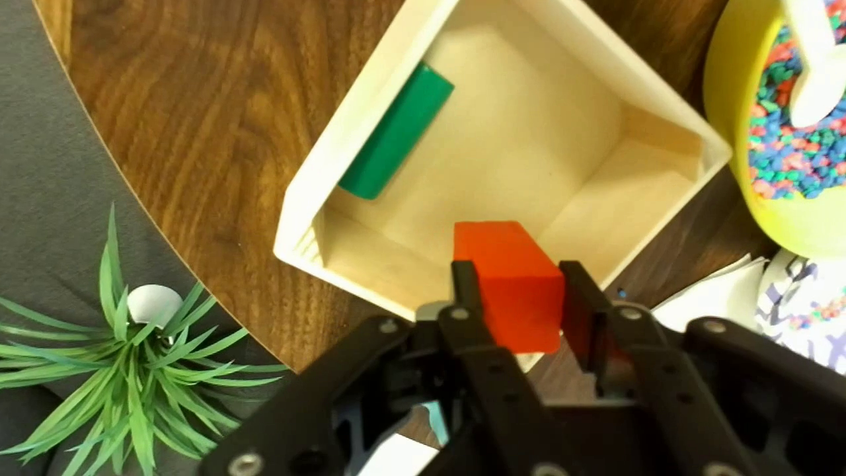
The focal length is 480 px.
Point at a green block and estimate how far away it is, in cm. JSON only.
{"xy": [397, 131], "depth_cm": 19.8}
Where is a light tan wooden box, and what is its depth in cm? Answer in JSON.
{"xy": [356, 119], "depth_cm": 17.0}
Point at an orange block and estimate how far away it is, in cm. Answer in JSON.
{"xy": [512, 291], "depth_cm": 15.6}
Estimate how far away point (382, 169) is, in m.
0.205
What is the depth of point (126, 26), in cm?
18.9
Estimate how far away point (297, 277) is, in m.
0.255
